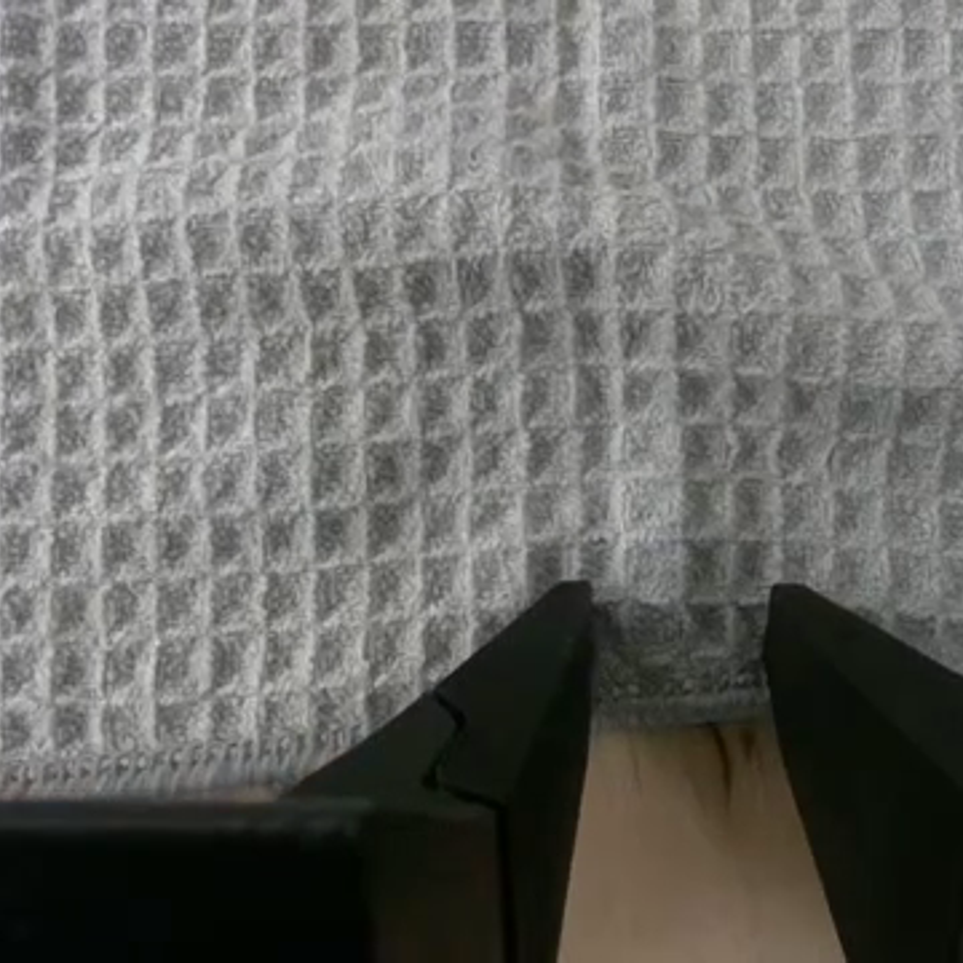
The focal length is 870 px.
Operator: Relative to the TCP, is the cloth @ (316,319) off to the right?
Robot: nope
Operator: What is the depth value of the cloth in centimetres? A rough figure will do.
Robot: 11 cm.
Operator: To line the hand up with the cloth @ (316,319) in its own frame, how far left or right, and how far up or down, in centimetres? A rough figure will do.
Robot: 5 cm left, 4 cm up.
